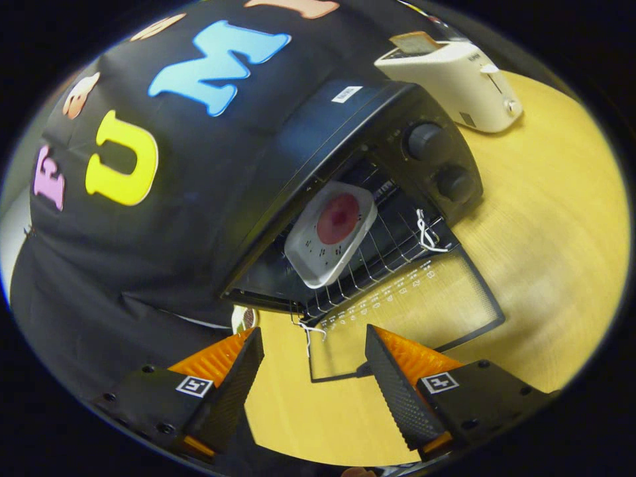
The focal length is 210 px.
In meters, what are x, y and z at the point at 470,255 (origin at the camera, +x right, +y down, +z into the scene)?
(0.181, 0.022, 0.205)

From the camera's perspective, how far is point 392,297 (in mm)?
261

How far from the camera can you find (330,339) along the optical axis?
30.5cm

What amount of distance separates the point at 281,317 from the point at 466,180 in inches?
17.93

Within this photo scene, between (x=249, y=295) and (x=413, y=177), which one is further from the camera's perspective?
(x=249, y=295)

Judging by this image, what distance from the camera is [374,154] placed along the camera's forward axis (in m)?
0.146

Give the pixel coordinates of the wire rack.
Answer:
(379, 255)

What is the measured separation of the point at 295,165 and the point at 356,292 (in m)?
0.188

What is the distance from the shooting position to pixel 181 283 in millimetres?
694

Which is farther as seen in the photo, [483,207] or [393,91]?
[483,207]

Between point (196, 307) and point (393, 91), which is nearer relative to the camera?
point (393, 91)

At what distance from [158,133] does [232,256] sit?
0.523 metres

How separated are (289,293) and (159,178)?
526 mm

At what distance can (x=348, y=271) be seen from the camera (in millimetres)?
289

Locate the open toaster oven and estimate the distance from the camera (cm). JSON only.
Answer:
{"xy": [350, 192], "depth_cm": 29.6}

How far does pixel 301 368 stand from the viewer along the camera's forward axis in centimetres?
32.0

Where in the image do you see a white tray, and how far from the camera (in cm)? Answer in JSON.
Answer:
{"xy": [330, 236], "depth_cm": 29.9}

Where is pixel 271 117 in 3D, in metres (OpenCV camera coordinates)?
(-0.118, -0.358, 0.456)

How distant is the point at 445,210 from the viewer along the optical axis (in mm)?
201

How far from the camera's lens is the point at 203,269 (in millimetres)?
688
